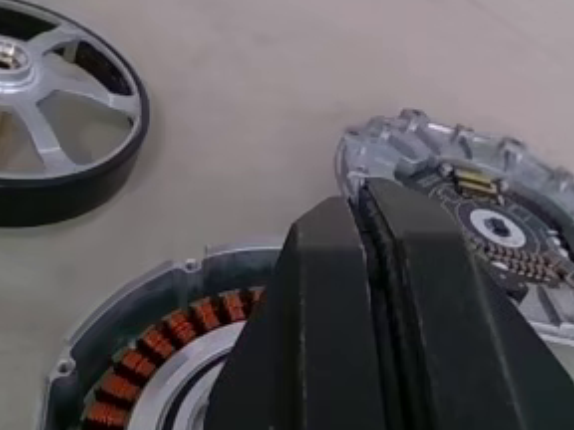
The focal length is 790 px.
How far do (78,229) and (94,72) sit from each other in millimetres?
58

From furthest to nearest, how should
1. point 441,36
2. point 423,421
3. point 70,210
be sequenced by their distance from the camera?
1. point 441,36
2. point 70,210
3. point 423,421

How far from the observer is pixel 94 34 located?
23.8 centimetres

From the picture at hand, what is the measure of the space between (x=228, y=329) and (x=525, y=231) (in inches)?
3.45

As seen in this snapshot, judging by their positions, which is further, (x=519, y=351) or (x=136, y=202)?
(x=136, y=202)

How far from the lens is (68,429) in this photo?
0.151m

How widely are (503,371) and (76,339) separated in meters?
0.109

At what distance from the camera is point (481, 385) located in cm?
6.2

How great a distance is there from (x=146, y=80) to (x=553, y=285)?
5.48 inches

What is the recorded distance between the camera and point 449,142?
0.750 ft

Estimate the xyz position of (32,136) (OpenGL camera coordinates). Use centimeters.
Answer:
(-6.4, 2.0, -19.7)

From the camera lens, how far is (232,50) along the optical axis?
0.872ft

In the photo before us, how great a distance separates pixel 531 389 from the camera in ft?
0.205

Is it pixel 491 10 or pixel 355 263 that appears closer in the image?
pixel 355 263

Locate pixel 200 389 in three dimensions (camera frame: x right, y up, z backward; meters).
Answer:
(-0.017, -0.034, -0.155)

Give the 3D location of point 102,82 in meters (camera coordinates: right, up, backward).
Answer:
(-0.056, 0.041, -0.237)

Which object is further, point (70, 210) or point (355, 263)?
point (70, 210)

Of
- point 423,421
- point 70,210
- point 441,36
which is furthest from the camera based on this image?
point 441,36

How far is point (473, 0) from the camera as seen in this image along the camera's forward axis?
297 mm

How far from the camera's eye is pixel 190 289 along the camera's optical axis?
0.566 ft

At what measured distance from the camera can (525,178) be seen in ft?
0.741

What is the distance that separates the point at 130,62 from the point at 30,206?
8.1 centimetres

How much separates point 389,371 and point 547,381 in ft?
0.041
